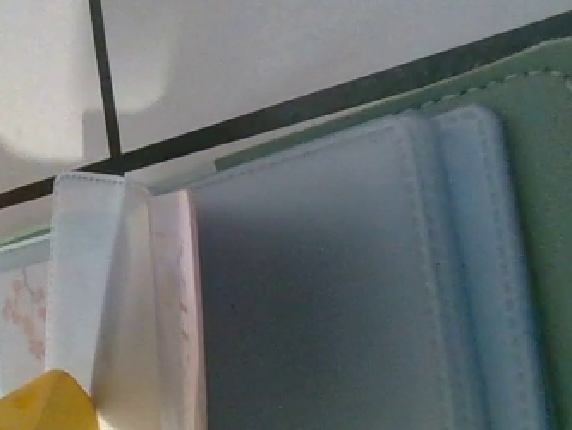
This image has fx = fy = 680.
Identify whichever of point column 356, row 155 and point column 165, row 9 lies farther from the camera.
point column 165, row 9
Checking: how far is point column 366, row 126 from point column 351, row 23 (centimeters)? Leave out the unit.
1.6
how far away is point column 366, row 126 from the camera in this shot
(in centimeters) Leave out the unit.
10.2
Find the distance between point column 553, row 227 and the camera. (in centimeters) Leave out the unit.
8.8
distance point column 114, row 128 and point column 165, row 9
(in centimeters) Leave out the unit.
2.7
